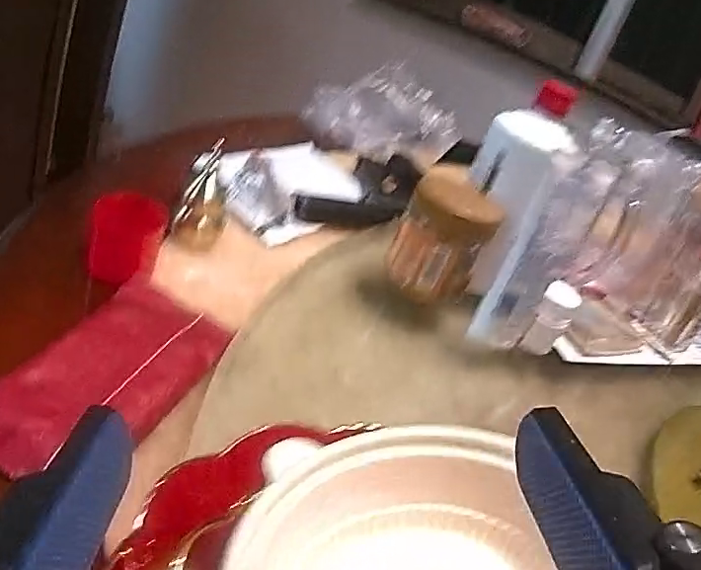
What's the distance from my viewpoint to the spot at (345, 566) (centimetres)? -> 19.5 cm.
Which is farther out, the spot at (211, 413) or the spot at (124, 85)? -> The spot at (124, 85).
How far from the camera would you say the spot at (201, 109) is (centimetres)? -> 175.5 cm.
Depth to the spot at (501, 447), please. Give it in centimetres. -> 22.4 cm.
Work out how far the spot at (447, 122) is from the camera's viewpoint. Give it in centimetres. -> 74.9 cm.
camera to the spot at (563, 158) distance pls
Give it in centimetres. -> 38.0 cm.
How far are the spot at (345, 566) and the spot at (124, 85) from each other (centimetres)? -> 187.5 cm.
